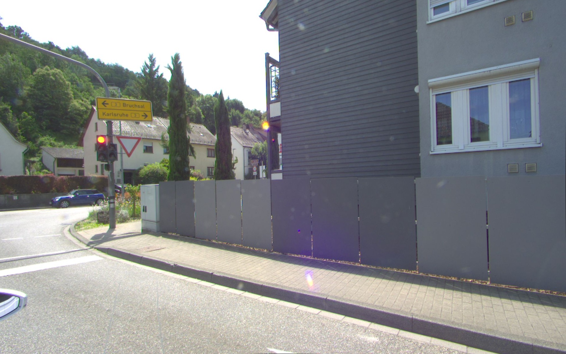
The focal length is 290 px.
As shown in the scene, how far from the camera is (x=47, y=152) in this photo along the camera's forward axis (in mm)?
44363

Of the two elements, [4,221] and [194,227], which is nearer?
[194,227]

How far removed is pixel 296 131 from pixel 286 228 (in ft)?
14.4

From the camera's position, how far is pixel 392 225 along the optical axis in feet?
15.2

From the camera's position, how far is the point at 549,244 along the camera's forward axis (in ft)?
11.9

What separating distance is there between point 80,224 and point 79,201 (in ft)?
48.7

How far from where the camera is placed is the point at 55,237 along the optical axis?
8519 mm

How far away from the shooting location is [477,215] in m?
4.04

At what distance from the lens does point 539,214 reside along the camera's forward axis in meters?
3.67

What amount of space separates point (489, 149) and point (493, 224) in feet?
7.35

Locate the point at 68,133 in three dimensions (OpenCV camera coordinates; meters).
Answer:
(-43.46, -9.54, 58.51)

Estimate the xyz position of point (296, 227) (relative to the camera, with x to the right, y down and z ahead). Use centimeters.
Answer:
(25, 84, 553)

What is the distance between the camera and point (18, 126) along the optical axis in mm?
49358

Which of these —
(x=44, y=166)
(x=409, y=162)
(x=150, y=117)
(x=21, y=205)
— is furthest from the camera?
(x=44, y=166)

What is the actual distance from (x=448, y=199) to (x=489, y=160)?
82.9 inches

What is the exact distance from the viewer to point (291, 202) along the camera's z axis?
222 inches

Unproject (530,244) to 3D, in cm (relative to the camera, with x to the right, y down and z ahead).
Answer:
(318, 77, 372)

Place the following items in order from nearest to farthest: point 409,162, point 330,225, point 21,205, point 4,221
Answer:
1. point 330,225
2. point 409,162
3. point 4,221
4. point 21,205

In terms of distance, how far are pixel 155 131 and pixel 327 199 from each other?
3948 centimetres

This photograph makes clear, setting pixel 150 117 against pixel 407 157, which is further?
pixel 150 117

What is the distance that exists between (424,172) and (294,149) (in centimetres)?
422

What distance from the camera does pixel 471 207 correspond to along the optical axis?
407cm

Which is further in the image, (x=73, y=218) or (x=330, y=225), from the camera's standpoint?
(x=73, y=218)
